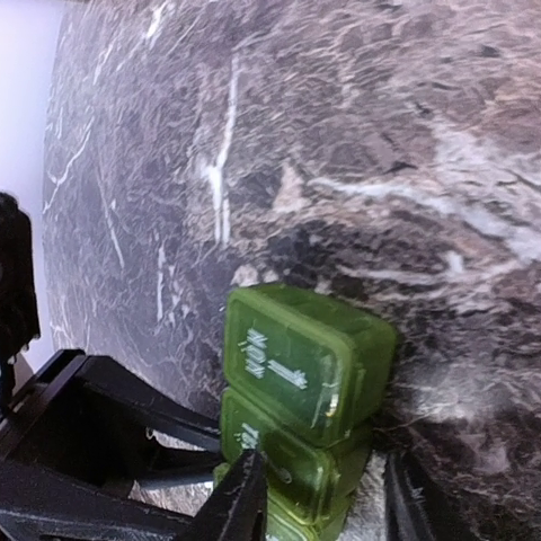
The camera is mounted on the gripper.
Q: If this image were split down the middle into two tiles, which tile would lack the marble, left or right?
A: left
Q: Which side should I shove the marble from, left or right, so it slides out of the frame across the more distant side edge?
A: right
